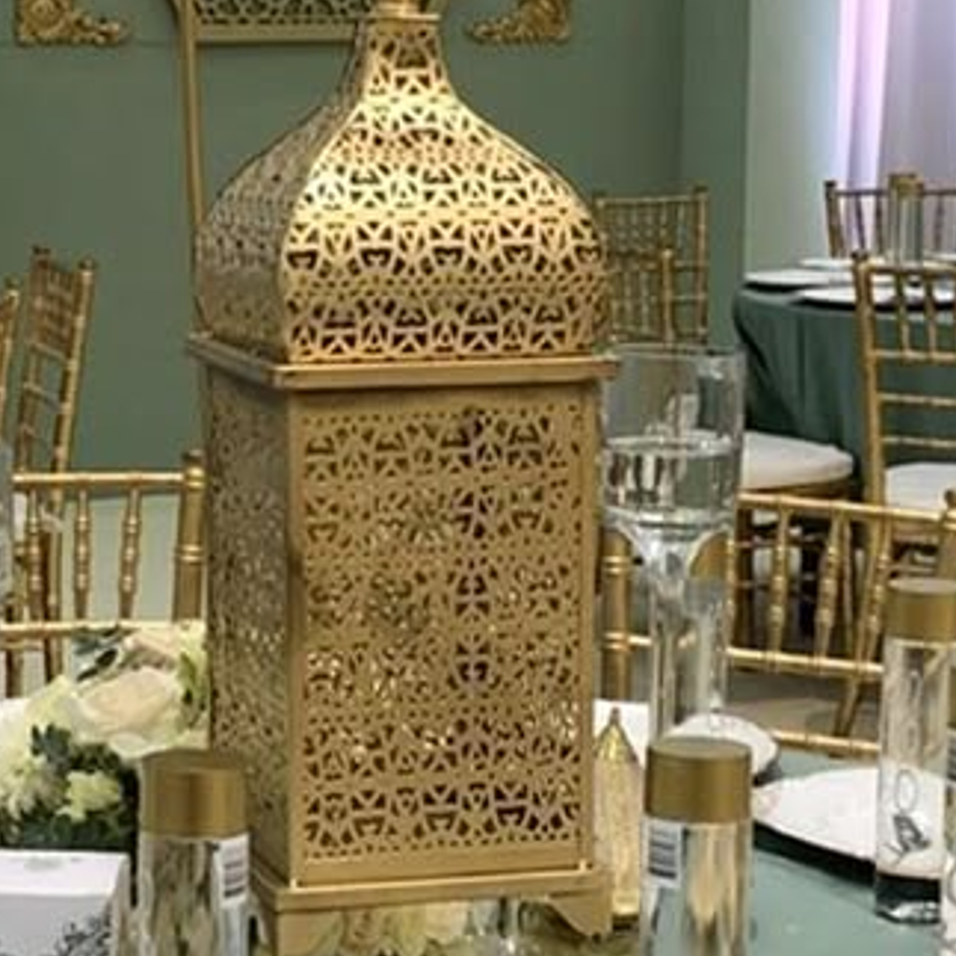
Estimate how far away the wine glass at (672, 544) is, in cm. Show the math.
Edges: (672, 347), (672, 733)
True span ~ 27.9 cm
Span in the image = 733 - 347 = 386 px
Focal length ~ 3160 px
Depth = focal length * true span / span in the image = 3160 * 27.9 / 386 = 228.4 cm
